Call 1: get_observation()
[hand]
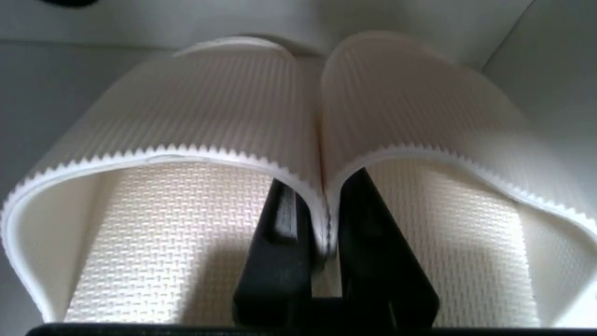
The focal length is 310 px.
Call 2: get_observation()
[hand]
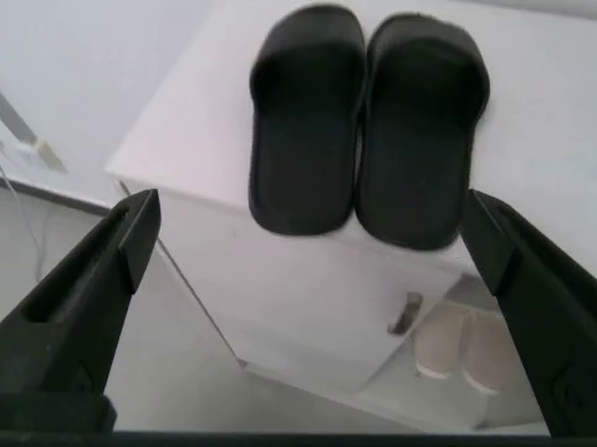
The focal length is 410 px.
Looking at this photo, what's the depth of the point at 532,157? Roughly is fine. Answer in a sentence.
The depth is 33 cm.
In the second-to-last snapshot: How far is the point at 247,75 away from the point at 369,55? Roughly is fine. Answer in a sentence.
That's roughly 6 cm.
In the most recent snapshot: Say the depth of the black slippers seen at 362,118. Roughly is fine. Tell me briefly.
Roughly 32 cm from the viewpoint.
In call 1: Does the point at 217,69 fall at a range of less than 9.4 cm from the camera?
no
